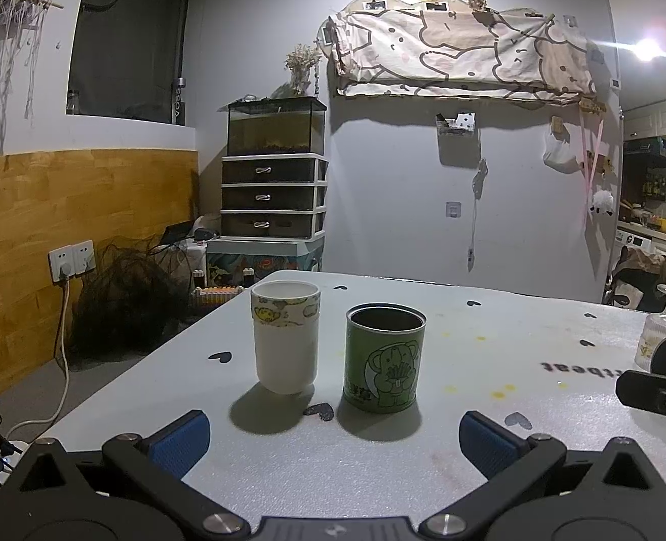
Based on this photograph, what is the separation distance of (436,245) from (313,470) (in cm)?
118.1

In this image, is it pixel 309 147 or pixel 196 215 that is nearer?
pixel 309 147

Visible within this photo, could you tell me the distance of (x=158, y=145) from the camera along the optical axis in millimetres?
1226

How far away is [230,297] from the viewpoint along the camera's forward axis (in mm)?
1091

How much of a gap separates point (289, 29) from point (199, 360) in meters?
1.368

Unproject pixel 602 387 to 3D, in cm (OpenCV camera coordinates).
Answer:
(33.0, 13.0, 36.0)

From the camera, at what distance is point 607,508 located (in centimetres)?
4.7

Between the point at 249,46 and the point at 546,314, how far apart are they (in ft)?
4.650

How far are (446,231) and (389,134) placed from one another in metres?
0.402

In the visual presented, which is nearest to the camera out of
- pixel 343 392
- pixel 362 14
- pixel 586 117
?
pixel 343 392

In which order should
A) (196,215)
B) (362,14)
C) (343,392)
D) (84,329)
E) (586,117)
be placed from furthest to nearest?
1. (196,215)
2. (362,14)
3. (586,117)
4. (84,329)
5. (343,392)

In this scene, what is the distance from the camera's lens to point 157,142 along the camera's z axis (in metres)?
1.221

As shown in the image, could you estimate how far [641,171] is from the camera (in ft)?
8.508

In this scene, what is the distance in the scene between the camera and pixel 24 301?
704mm

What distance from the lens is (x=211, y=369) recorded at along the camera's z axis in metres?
0.395

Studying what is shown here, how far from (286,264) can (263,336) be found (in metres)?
0.838

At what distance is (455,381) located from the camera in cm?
38.7

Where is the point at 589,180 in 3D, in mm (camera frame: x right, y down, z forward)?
(921, -363, 1120)

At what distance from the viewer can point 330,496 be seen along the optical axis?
0.739 feet

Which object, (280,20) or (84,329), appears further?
(280,20)

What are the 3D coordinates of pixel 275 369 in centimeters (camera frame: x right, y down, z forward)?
(-5.4, 9.1, 34.0)

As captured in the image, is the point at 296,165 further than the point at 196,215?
No

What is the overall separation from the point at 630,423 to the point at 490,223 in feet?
3.509
